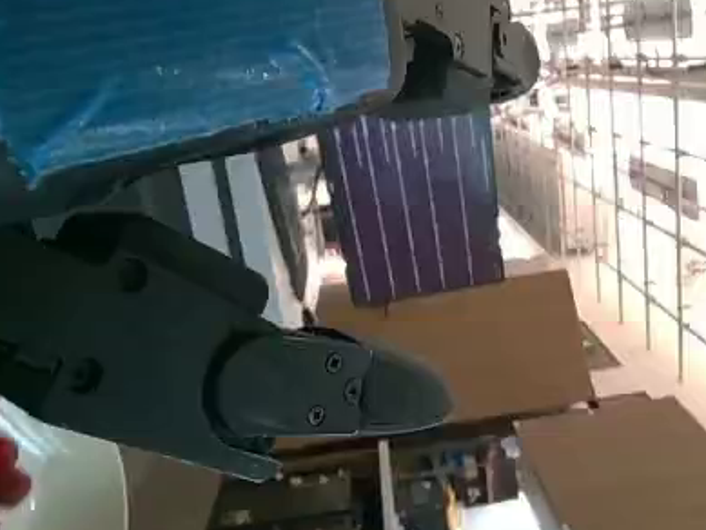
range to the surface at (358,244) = 60.8 in.
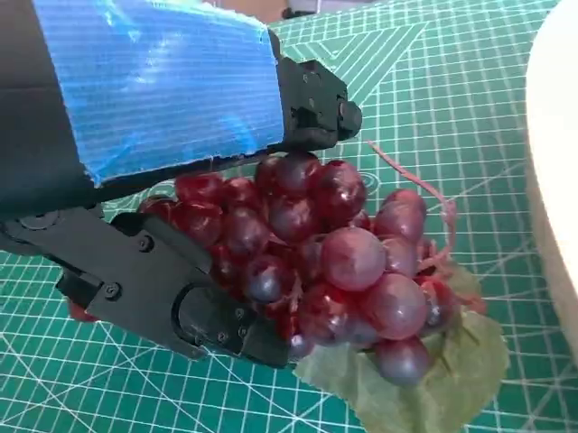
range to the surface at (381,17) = 10.3 in.
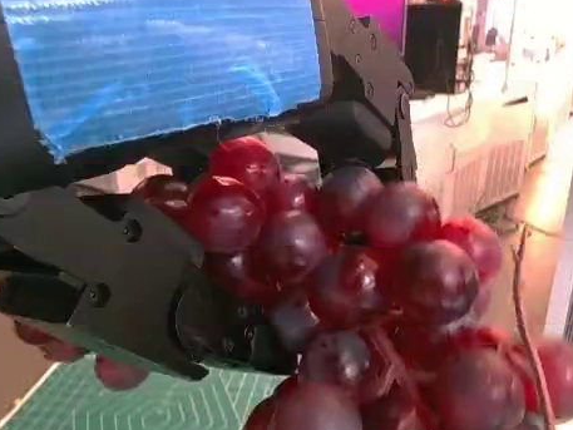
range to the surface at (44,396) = 14.4 in.
